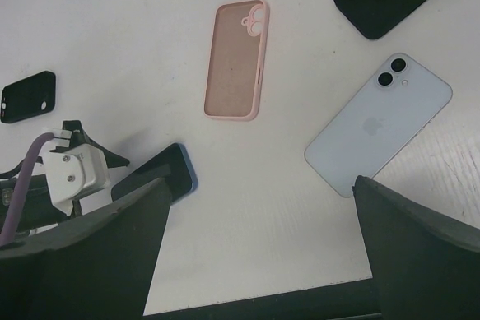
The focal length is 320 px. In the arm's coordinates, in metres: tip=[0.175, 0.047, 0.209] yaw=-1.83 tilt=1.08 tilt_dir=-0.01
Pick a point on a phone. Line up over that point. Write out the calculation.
Phone: at (403, 95)
Where the gripper would land: (345, 189)
Error right in the image ≈ 0.060 m
Error up in the image ≈ 0.090 m
Image right, in the arm's axes = (cos(yaw), sin(yaw)) = (cos(-1.83), sin(-1.83)) = (-0.256, -0.967)
Image up, in the arm's axes = (-sin(yaw), cos(yaw)) = (0.967, -0.256)
Move = error right × image right + error up × image up = 0.060 × (-0.256, -0.967) + 0.090 × (0.967, -0.256) = (0.072, -0.081) m
New position = tip + move = (0.175, 0.047) + (0.072, -0.081) = (0.247, -0.034) m
Length of the move = √(0.072² + (-0.081)²) = 0.108 m
Lined up to begin with (within 0.02 m)? 0.108 ≥ 0.02, so no
